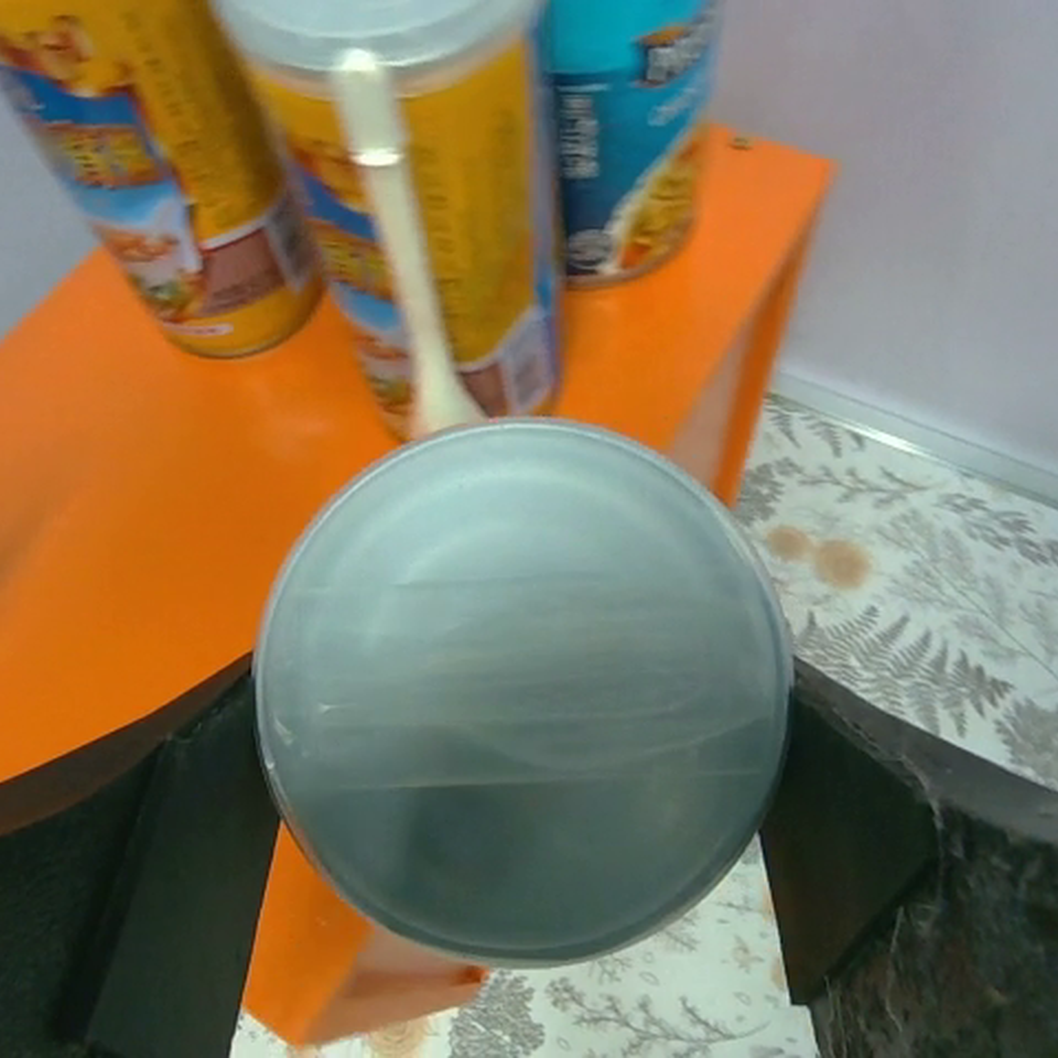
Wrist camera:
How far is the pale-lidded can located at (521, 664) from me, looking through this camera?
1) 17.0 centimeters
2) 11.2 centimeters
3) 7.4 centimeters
2
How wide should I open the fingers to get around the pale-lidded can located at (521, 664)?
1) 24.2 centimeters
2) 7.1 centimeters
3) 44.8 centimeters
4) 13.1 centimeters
2
